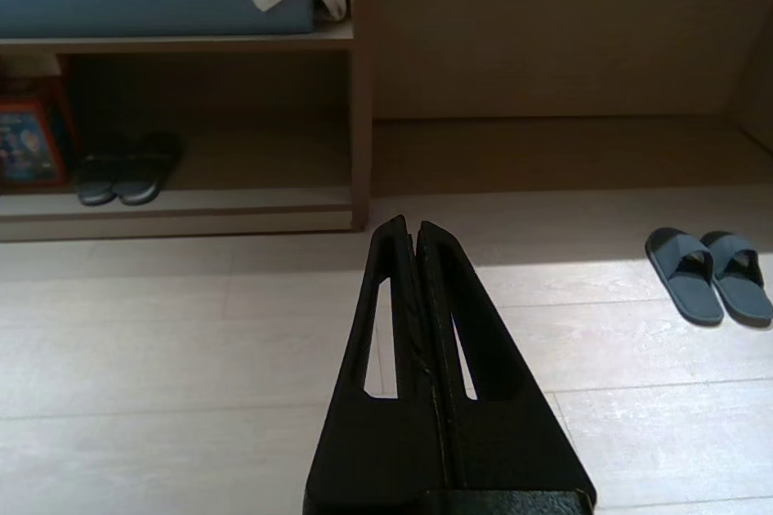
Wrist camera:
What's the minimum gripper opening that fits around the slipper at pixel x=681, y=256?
I'd say 4.3 in.
